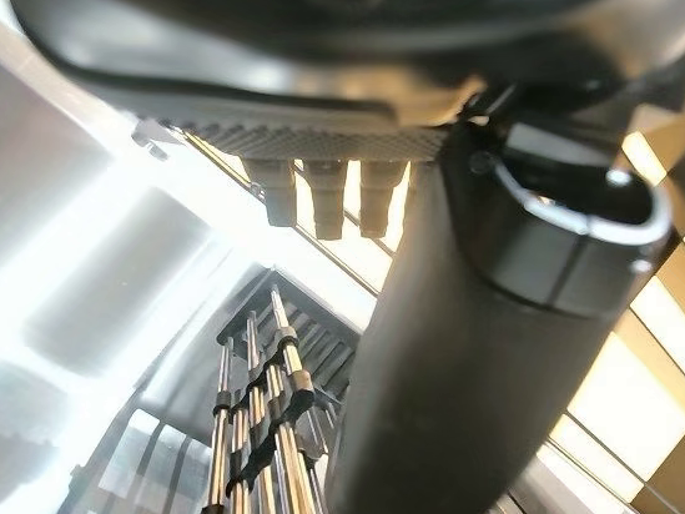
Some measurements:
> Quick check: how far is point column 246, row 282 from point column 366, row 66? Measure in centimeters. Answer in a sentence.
From point column 246, row 282 to point column 366, row 66 it is 35.8 cm.
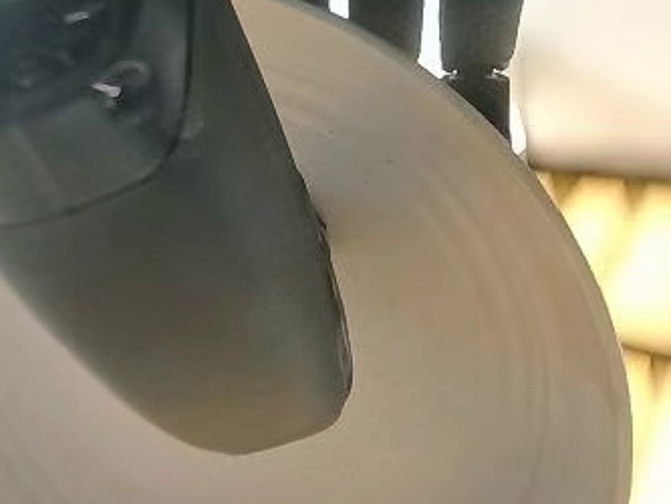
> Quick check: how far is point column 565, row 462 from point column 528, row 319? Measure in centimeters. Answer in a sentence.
From point column 565, row 462 to point column 528, row 319 it is 2.7 cm.
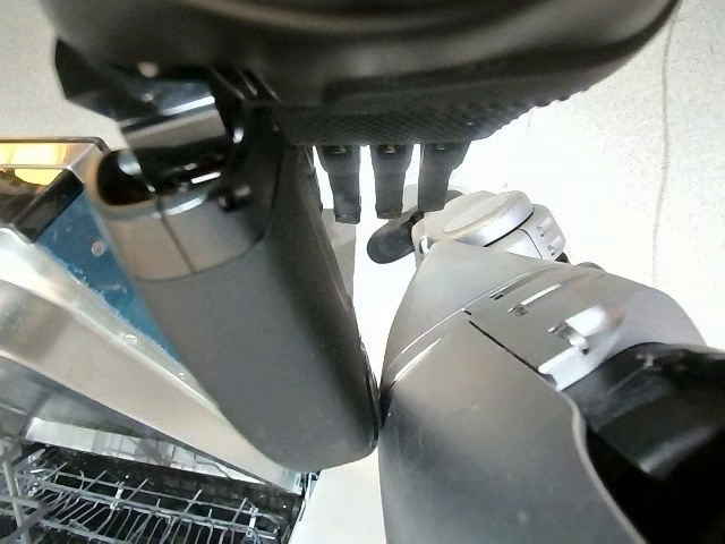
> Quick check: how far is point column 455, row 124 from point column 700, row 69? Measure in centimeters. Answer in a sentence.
From point column 455, row 124 to point column 700, row 69 it is 84.8 cm.
